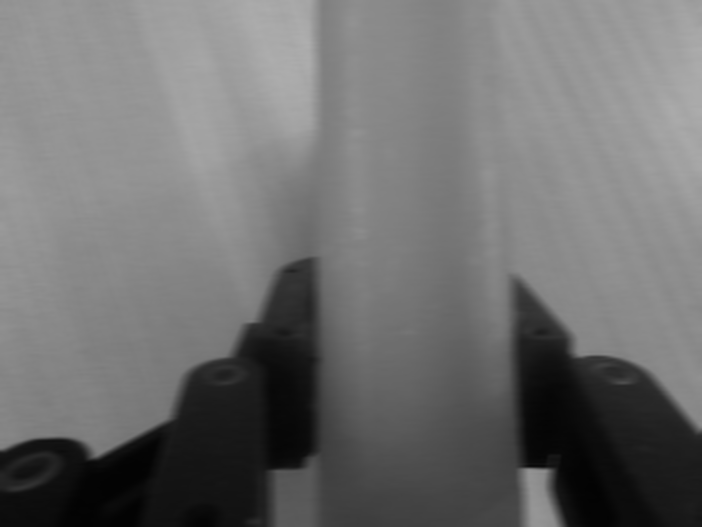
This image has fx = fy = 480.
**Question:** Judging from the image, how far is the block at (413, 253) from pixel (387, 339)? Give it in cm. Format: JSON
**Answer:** {"value_cm": 1.4}

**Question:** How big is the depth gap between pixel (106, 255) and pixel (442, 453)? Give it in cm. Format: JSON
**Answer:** {"value_cm": 7.0}

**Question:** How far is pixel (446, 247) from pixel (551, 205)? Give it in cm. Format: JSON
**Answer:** {"value_cm": 10.0}

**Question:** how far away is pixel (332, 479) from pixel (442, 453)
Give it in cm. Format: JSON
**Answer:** {"value_cm": 1.7}

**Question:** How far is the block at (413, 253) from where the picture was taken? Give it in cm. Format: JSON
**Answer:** {"value_cm": 7.3}

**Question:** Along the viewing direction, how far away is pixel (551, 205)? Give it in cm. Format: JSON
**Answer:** {"value_cm": 15.7}

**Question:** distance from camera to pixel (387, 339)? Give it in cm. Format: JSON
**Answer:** {"value_cm": 7.2}

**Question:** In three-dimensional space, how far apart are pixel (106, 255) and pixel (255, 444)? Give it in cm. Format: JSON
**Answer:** {"value_cm": 10.6}

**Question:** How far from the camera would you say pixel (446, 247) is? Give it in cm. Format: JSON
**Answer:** {"value_cm": 7.3}

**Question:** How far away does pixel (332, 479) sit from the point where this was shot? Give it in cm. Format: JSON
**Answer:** {"value_cm": 7.3}

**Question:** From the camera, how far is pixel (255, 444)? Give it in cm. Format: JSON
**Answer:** {"value_cm": 5.6}

